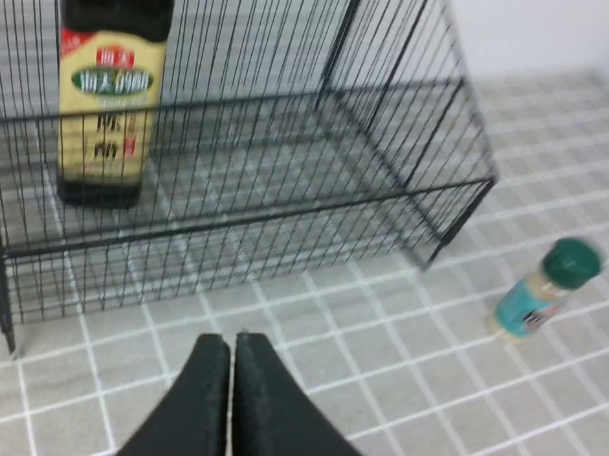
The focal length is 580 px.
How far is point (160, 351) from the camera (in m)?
0.434
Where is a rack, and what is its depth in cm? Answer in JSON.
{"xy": [318, 163], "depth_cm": 60.3}
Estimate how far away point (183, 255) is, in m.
0.495
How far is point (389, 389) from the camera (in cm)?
44.9
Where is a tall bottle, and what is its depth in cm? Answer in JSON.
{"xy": [114, 20], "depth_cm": 32.8}
